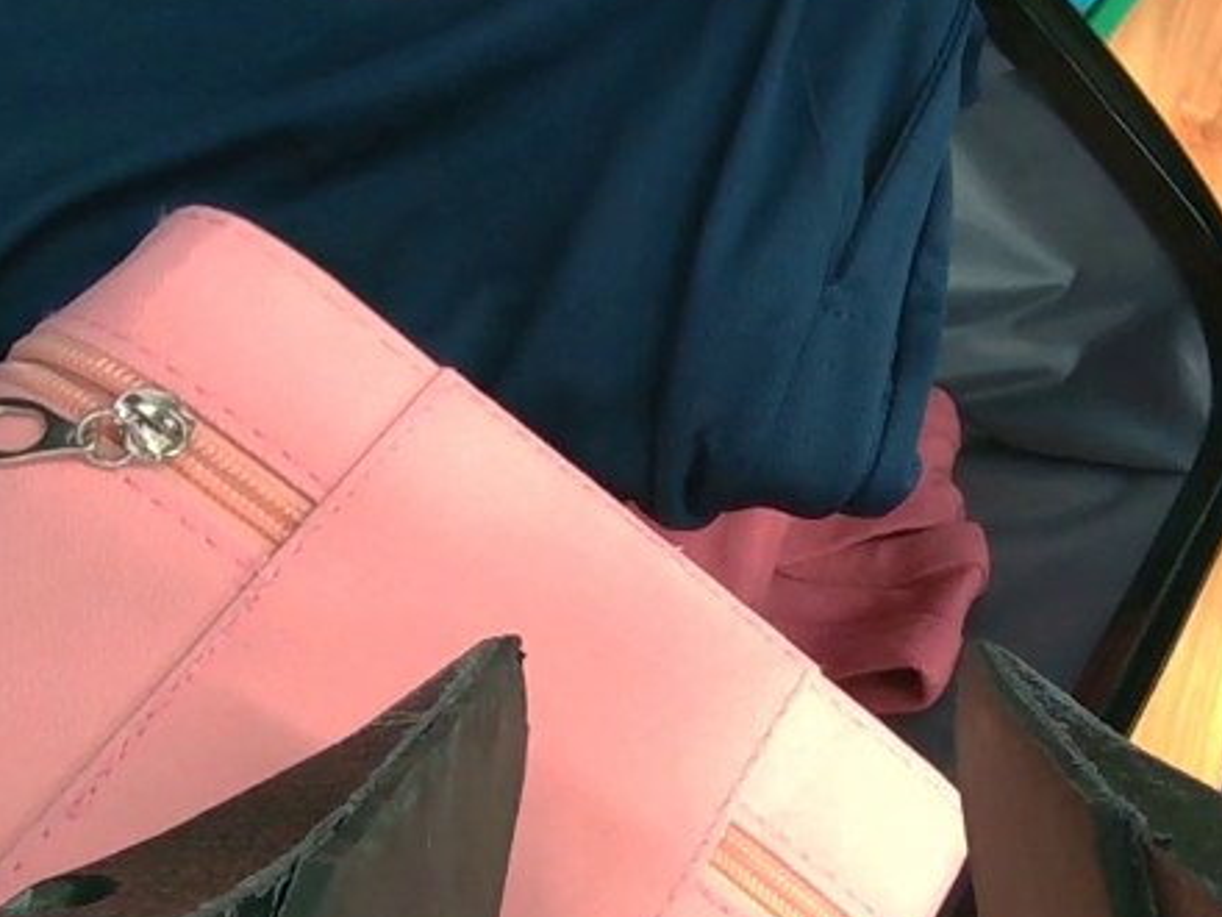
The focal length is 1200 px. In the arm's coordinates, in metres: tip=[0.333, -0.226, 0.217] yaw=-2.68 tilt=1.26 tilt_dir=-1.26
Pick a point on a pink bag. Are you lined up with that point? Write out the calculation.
Pink bag: pixel (215, 515)
Going straight down, the gripper lands at: (592, 732)
Error right in the picture ~ -0.061 m
Error up in the picture ~ 0.028 m
Picture right, in the arm's axes = (cos(yaw), sin(yaw)) = (cos(-2.68), sin(-2.68)) = (-0.895, -0.445)
Picture up, in the arm's axes = (-sin(yaw), cos(yaw)) = (0.445, -0.895)
Move = error right * picture right + error up * picture up = -0.061 * (-0.895, -0.445) + 0.028 * (0.445, -0.895) = (0.067, 0.002) m
Goal = tip + move = (0.333, -0.226) + (0.067, 0.002) = (0.400, -0.224) m
Distance to move = sqrt(0.067**2 + 0.002**2) = 0.067 m
Lined up (within 0.02 m)? 0.067 >= 0.02, so no
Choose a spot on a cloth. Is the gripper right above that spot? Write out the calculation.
Cloth: pixel (584, 131)
Going straight down, the gripper lands at: (592, 732)
Error right in the picture ~ 0.001 m
Error up in the picture ~ 0.136 m
Picture right, in the arm's axes = (cos(yaw), sin(yaw)) = (cos(-2.68), sin(-2.68)) = (-0.895, -0.445)
Picture up, in the arm's axes = (-sin(yaw), cos(yaw)) = (0.445, -0.895)
Move = error right * picture right + error up * picture up = 0.001 * (-0.895, -0.445) + 0.136 * (0.445, -0.895) = (0.060, -0.122) m
Goal = tip + move = (0.333, -0.226) + (0.060, -0.122) = (0.393, -0.348) m
Distance to move = sqrt(0.060**2 + (-0.122)**2) = 0.136 m
Lined up (within 0.02 m)? 0.136 >= 0.02, so no
